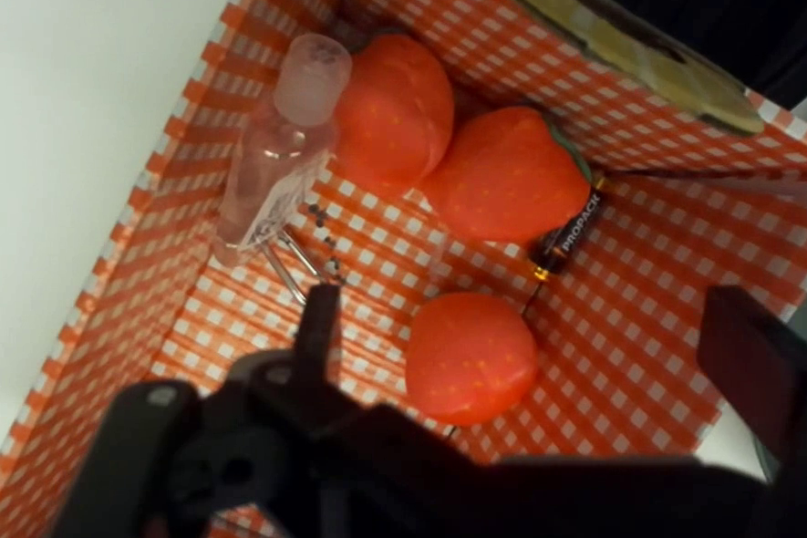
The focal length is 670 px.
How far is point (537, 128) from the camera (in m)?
0.226
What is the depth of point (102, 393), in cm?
22.8
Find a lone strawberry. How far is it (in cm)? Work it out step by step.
Location: (470, 358)
Edges: (405, 359), (537, 359)
Apparent size = 537 - 405 = 132 px
Real size ~ 4.9 cm
Depth = focal length * real size / apparent size = 670 * 4.9 / 132 = 24.9 cm
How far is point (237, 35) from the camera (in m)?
0.169
